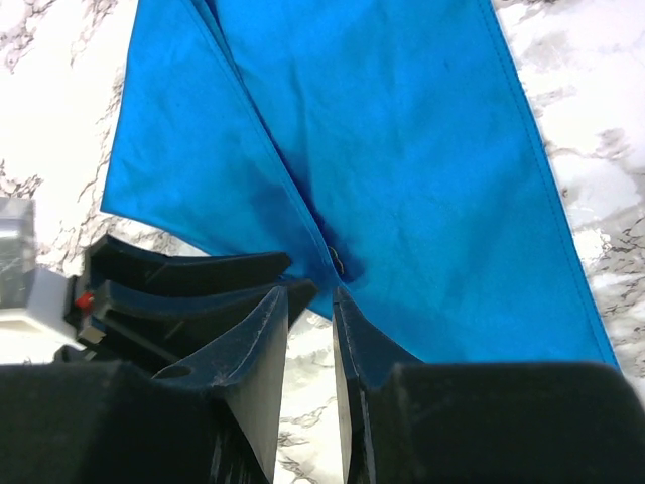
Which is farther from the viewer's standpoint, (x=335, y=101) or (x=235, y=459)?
(x=335, y=101)

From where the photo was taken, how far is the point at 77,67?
341 millimetres

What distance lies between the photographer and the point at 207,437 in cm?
5.6

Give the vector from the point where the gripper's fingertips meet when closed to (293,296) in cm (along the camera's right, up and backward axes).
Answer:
(-1.3, -1.2, -9.2)

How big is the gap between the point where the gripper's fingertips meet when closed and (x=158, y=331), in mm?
94

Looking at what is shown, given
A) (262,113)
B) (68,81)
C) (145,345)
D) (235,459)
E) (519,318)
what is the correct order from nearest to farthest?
(235,459) → (145,345) → (519,318) → (262,113) → (68,81)

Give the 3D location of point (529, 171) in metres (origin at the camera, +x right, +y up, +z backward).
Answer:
(0.124, 0.044, -0.238)

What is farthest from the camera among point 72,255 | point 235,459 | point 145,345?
point 72,255

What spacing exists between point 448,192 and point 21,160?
0.408 metres

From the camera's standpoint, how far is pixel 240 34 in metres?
0.283

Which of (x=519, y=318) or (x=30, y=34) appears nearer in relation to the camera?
(x=519, y=318)

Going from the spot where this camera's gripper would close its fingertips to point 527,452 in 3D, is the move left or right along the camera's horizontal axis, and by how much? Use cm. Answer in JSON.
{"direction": "right", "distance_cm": 2.1}

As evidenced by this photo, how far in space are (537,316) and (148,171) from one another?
0.304 metres

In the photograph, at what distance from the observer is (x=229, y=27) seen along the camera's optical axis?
0.285m

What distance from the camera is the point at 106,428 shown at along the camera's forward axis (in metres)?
0.036

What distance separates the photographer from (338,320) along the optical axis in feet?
0.364

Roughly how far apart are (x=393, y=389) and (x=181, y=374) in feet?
0.152

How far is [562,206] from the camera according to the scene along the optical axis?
0.780ft

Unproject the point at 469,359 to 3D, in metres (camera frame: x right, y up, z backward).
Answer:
(0.099, -0.079, -0.271)

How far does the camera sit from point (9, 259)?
0.163m

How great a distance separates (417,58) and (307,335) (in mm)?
215

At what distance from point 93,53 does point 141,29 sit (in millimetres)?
58

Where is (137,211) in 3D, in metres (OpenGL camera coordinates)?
(-0.154, 0.027, -0.324)

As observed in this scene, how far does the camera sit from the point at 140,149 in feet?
1.047

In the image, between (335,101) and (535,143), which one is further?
(335,101)

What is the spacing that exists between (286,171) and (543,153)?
0.169 m

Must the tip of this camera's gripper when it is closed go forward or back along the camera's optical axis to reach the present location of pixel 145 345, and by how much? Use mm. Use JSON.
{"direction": "forward", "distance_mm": 46}
